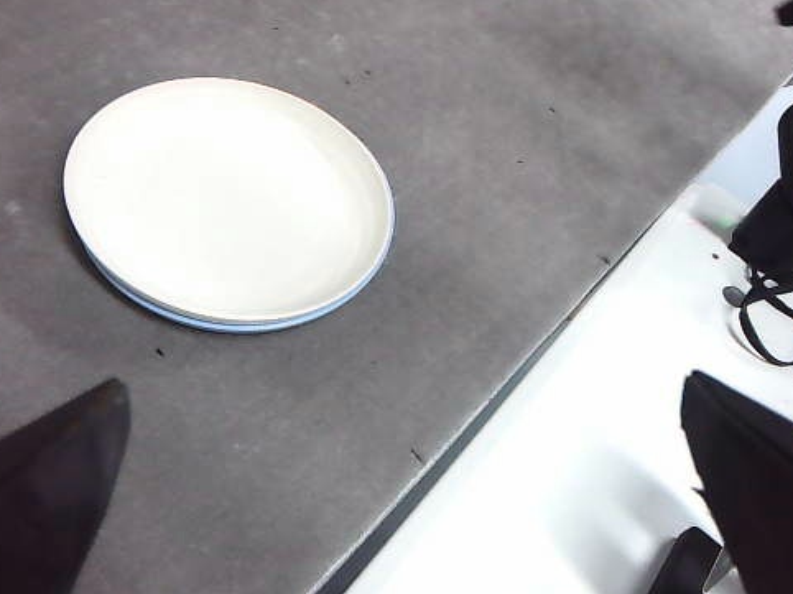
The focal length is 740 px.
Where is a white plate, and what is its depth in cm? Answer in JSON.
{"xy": [226, 203], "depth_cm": 50.0}
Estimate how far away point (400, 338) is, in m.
0.475
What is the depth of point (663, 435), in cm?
47.5
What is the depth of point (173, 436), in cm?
40.3
